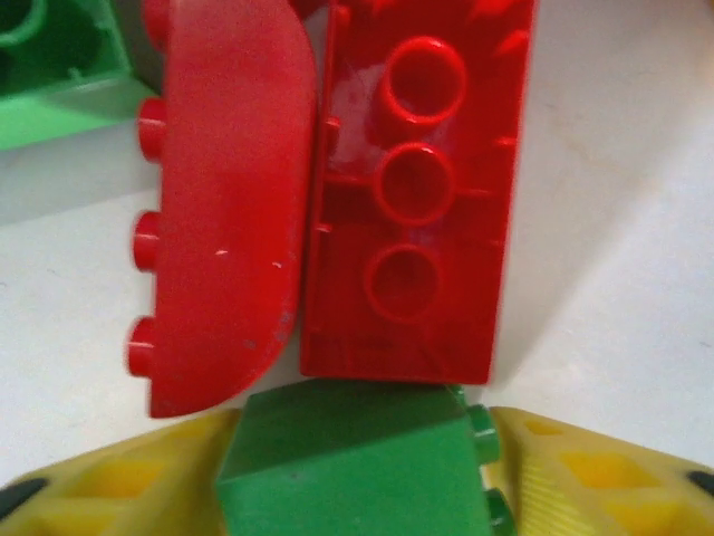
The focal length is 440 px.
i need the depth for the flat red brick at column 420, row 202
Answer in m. Looks like 0.070 metres.
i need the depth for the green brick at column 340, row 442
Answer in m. Looks like 0.065 metres.
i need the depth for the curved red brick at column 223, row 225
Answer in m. Looks like 0.058 metres.
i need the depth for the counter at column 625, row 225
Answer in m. Looks like 0.095 metres.
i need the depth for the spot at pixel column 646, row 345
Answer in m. Looks like 0.099 metres.
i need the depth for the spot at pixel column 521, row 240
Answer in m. Looks like 0.094 metres.
